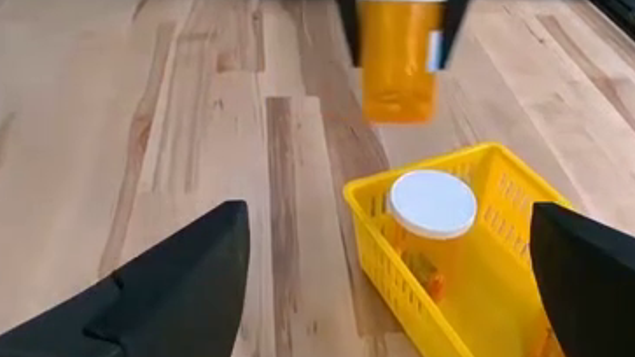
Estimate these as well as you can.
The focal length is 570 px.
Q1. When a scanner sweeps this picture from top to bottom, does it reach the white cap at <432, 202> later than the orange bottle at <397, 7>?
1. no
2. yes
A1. 2.

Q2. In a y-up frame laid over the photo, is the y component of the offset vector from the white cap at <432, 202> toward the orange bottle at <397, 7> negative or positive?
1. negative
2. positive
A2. 2.

